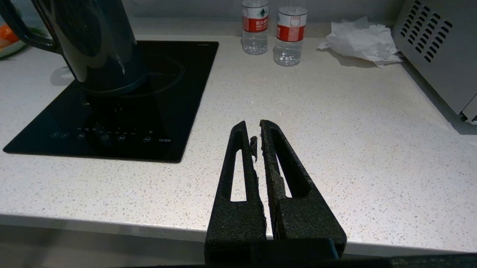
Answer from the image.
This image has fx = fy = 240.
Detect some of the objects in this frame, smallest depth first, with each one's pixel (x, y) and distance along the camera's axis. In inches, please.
1. dark kettle: [95, 39]; 16.4 in
2. black induction cooktop: [154, 121]; 17.1 in
3. gray microwave oven: [438, 38]; 17.2 in
4. clear plastic water bottle: [292, 14]; 18.8 in
5. clear plastic water bottle: [255, 12]; 20.9 in
6. crumpled white tissue: [375, 43]; 21.0 in
7. plate: [15, 47]; 25.0 in

